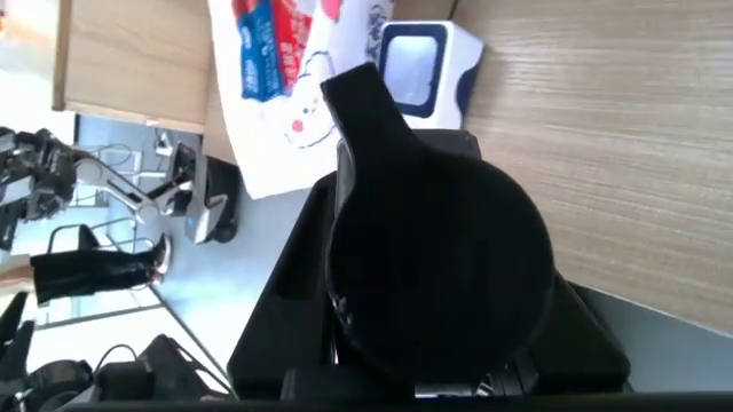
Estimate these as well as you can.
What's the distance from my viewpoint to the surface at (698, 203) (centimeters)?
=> around 28 centimetres
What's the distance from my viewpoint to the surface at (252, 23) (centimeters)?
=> around 44 centimetres
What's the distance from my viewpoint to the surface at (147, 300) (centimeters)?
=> around 284 centimetres
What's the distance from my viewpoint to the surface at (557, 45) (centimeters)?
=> around 35 centimetres
